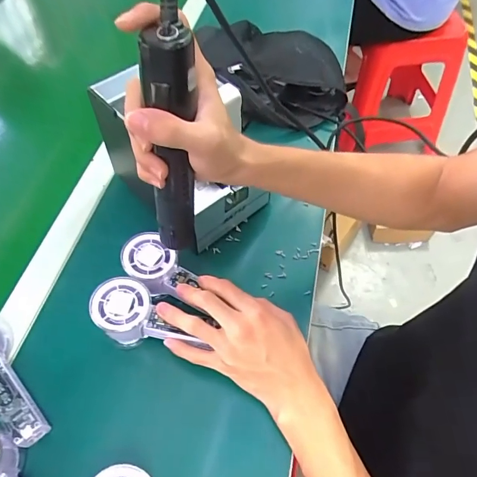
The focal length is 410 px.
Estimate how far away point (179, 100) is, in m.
0.333
